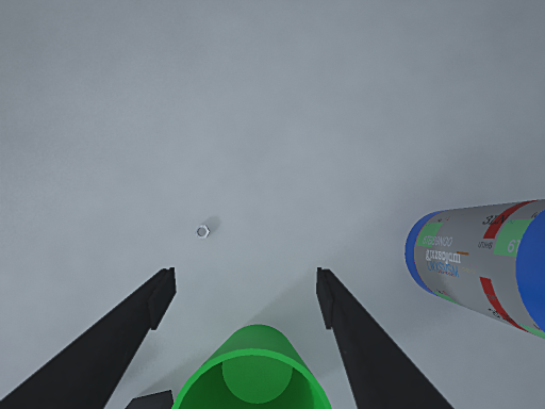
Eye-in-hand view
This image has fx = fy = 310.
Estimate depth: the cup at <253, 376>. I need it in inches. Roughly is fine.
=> Approximately 9 in
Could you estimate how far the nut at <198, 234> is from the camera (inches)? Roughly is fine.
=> Approximately 9 in
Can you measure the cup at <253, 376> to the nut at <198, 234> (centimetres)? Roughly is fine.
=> Approximately 11 cm
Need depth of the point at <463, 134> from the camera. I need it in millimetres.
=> Approximately 241 mm
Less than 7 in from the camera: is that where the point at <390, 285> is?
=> No
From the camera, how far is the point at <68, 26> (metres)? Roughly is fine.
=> Approximately 0.24 m
